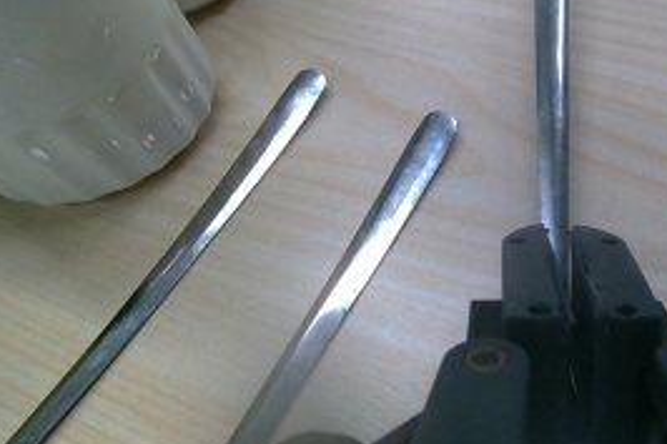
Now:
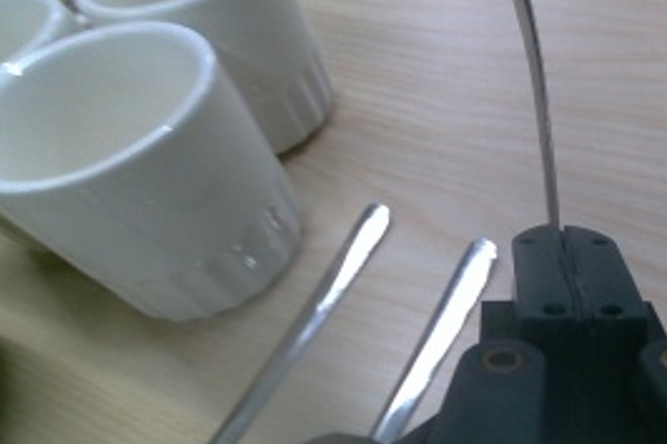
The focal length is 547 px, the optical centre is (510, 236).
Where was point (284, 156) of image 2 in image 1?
[195, 15]
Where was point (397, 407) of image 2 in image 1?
[328, 310]
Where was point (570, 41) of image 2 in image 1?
out of view
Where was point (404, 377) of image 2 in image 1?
[338, 277]
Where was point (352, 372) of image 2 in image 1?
[272, 268]
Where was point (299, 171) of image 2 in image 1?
[215, 35]
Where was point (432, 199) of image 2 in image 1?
[380, 68]
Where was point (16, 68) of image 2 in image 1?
out of view
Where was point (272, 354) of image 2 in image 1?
[171, 248]
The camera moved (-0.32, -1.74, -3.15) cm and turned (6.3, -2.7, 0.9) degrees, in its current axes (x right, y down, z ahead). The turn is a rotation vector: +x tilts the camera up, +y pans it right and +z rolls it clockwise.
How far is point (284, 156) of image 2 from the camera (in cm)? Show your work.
Match in image 1: (195, 15)
Lens distortion: small
Corrected for the turn = (195, 15) rotated by (-6.3, 2.7, -0.9) degrees = (236, 91)
Disparity in y = 91 − 156 = -65 px
Pixels from centre = 91 − 236 = -145 px
Depth = (focal length × move down − pixels from centre × move ahead) ÷ disparity = (547 × (-1.74) − (-145) × (-3.15)) ÷ (-65) = (-951.78 − 456.75) ÷ (-65) = -1408.53 ÷ (-65) = 21.7 cm
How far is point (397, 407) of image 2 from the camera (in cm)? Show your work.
Match in image 1: (328, 310)
Lens distortion: small
Corrected for the turn = (328, 310) rotated by (-6.3, 2.7, -0.9) degrees = (354, 374)
Disparity in x = 354 − 397 = -43 px
Pixels from centre = 354 − 510 = -156 px
Depth = (focal length × move right − pixels from centre × move ahead) ÷ disparity = (547 × (-0.32) − (-156) × (-3.15)) ÷ (-43) = (-175.04 − 491.4) ÷ (-43) = -666.44 ÷ (-43) = 15.5 cm
